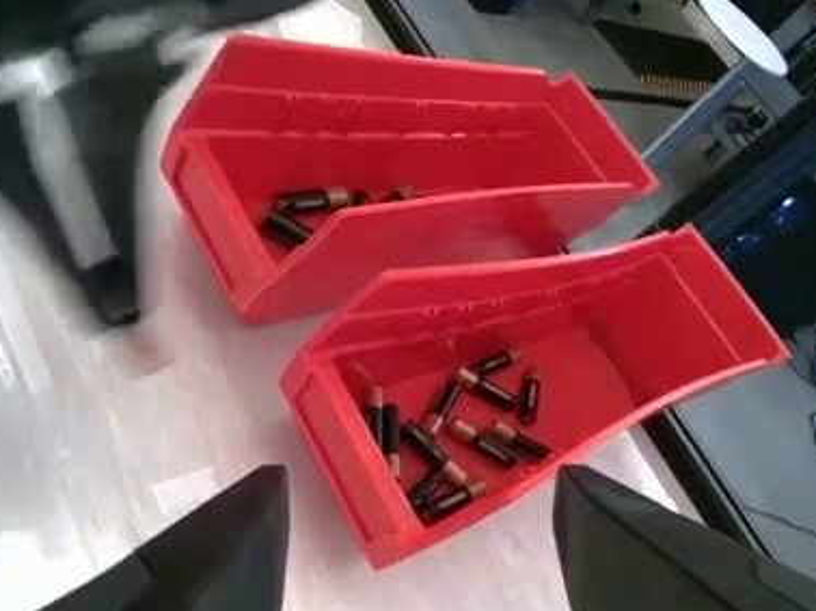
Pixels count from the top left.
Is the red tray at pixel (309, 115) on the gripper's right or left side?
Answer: Left.
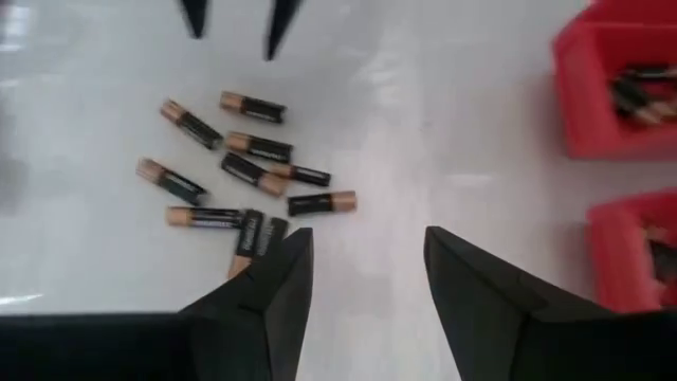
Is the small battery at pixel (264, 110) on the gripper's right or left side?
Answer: Left.
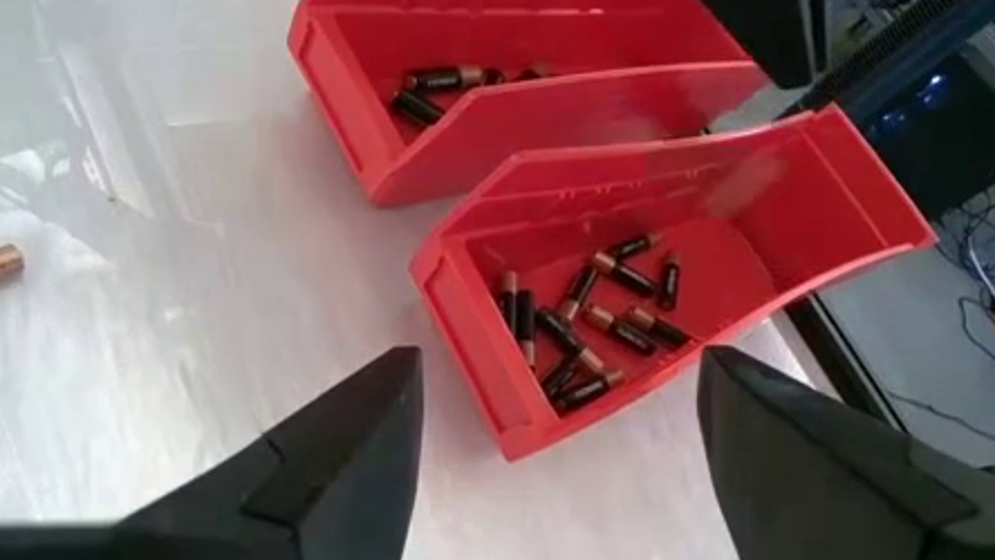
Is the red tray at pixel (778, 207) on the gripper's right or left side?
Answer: Right.
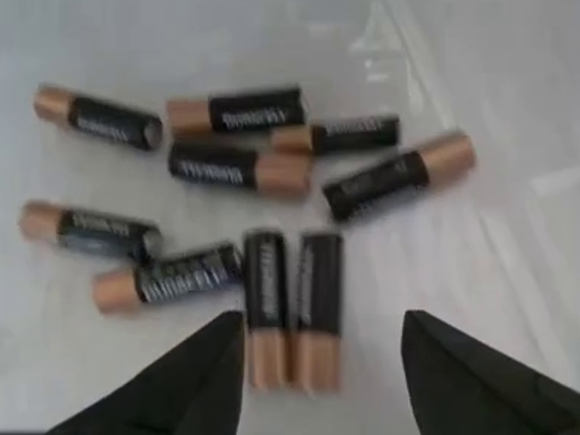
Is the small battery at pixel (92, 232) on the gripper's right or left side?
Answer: Left.
